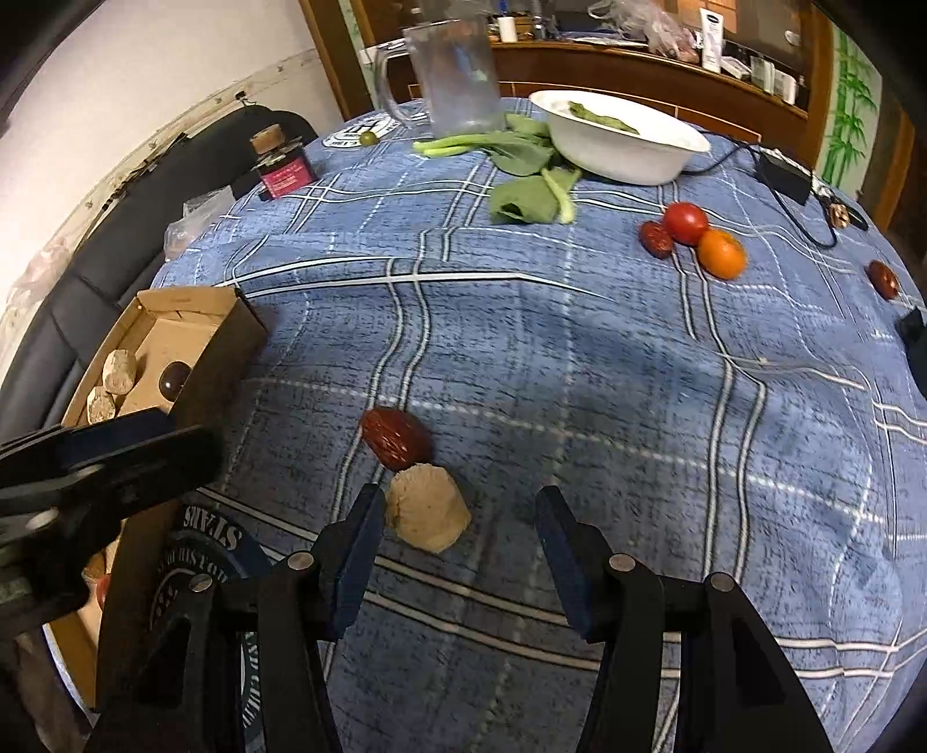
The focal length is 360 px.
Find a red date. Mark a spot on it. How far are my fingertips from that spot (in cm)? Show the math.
Where the fingertips would meet: at (461, 497), depth ~ 12.9 cm
Red date: at (396, 443), depth ~ 13.3 cm
Ahead = object depth - fingertip depth = 13.3 - 12.9 = 0.4 cm
Right of the fingertips ~ -2.5 cm
Down from the fingertips ~ -2.0 cm
Distance = sqrt(ahead**2 + right**2 + down**2) = sqrt(0.4**2 + (-2.5)**2 + (-2.0)**2) = 3.2 cm
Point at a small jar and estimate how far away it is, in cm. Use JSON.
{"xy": [281, 165], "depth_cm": 27.9}
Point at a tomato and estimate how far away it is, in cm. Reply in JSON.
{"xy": [686, 222], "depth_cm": 16.8}
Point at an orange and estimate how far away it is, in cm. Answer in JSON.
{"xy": [719, 252], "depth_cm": 15.3}
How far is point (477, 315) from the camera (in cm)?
16.1
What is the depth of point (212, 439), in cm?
9.4
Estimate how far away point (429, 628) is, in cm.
10.9
